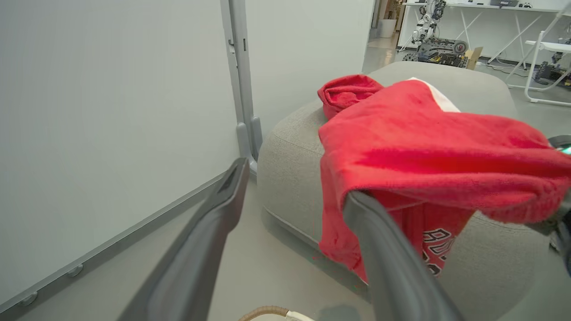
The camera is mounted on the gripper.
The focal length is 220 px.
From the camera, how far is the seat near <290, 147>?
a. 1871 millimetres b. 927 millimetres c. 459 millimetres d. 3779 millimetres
c

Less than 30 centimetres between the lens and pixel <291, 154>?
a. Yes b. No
b

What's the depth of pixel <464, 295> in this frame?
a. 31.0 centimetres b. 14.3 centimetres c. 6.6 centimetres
a

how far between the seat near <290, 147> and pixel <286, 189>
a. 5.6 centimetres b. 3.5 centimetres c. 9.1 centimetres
c

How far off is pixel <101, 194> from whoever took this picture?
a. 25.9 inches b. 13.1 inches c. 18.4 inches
c

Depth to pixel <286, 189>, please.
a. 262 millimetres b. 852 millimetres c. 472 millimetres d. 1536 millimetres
c

